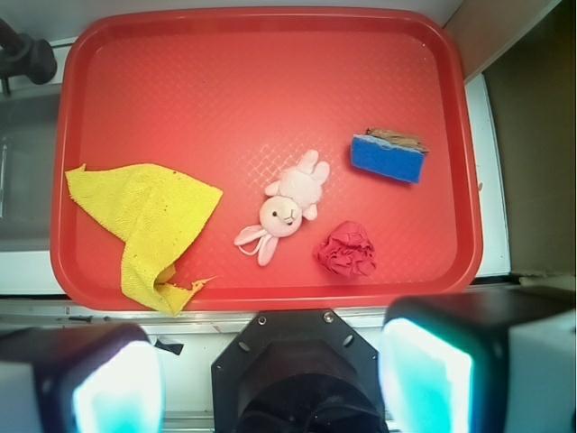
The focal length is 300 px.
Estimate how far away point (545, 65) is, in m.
0.235
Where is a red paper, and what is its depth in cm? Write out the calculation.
Location: (345, 250)
Edge pixels: (330, 234), (370, 274)
Apparent size = √((370 - 330)² + (274 - 234)²) = 57 px
Real size ≈ 4.7 cm
Depth = focal length × real size / apparent size = 300 × 4.7 / 57 = 24.7 cm
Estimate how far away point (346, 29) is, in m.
0.308
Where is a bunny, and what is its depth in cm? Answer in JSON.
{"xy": [286, 207], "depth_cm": 25.1}
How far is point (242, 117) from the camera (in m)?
0.295
